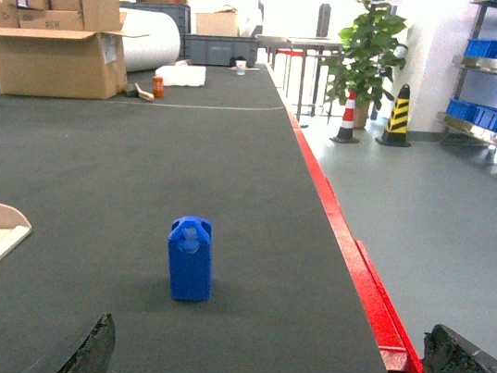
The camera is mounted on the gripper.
- Do you know how far the fingertips are from the red strip near x=362, y=267 (centimeters)?
- Around 43.4 centimeters
